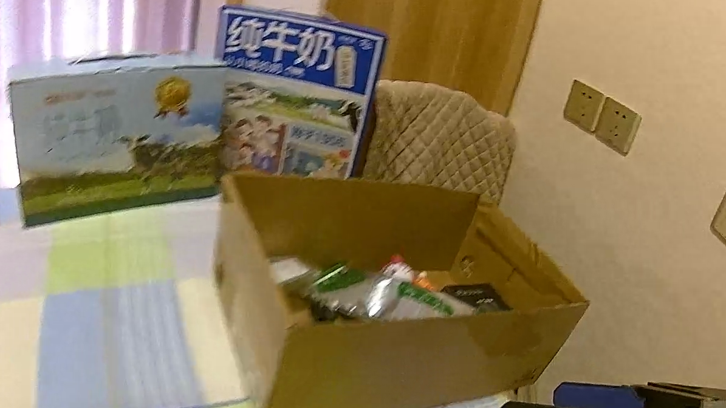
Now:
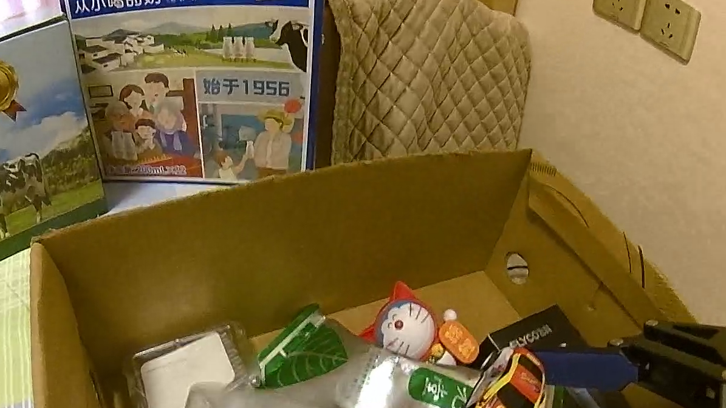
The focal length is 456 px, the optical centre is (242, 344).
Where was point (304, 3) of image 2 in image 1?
[363, 93]
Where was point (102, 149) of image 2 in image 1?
[219, 155]
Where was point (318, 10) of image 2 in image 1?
[371, 98]
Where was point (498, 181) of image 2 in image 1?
[458, 209]
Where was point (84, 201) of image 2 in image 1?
[200, 185]
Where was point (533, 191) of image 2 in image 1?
[480, 217]
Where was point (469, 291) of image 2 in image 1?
[437, 279]
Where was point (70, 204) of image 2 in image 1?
[192, 184]
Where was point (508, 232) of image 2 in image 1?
[465, 245]
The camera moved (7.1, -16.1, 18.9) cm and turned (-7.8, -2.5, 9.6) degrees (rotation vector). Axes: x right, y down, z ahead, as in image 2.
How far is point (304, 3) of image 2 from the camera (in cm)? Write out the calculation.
Same point in image 1: (363, 93)
Lens distortion: too large to triangulate
Depth ≈ 27.8 cm
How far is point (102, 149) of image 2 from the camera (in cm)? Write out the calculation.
Same point in image 1: (219, 155)
Lens distortion: too large to triangulate
Depth ≈ 41.5 cm
